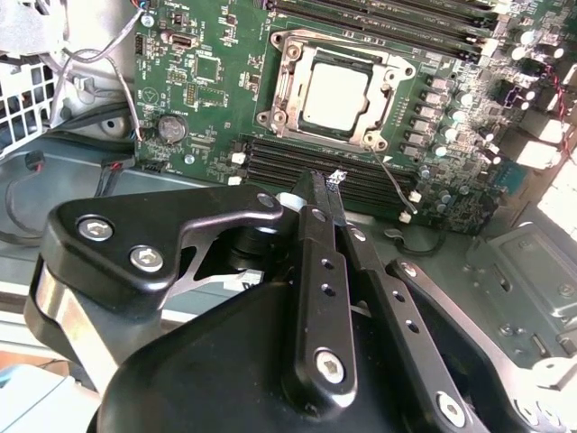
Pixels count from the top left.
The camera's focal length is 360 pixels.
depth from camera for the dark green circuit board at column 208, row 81 approximately 25.7 centimeters
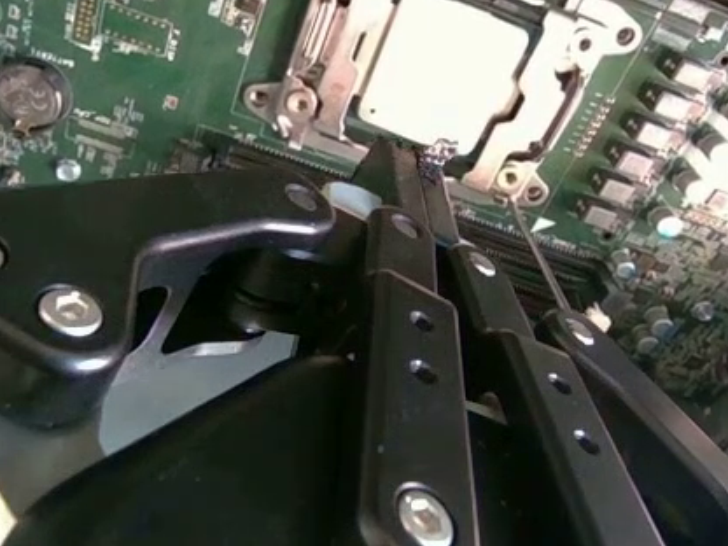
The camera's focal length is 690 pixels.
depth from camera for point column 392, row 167 approximately 14.6 centimeters
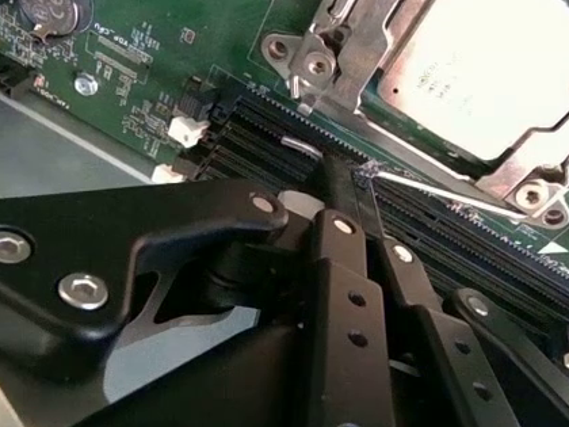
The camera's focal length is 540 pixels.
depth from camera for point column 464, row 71 approximately 13.1 centimeters
